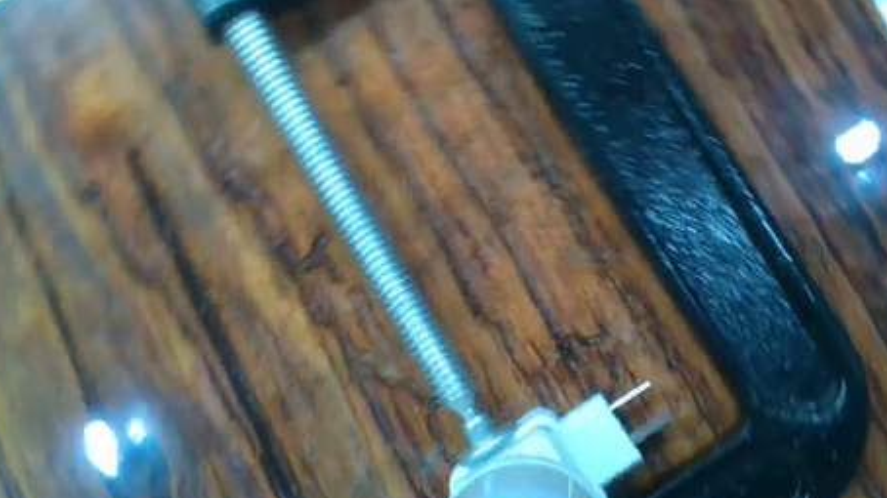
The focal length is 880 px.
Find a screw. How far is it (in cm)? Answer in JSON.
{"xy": [249, 34], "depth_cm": 32.3}
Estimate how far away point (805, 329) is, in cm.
30.8
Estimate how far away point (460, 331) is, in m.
0.330
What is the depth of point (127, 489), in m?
0.339
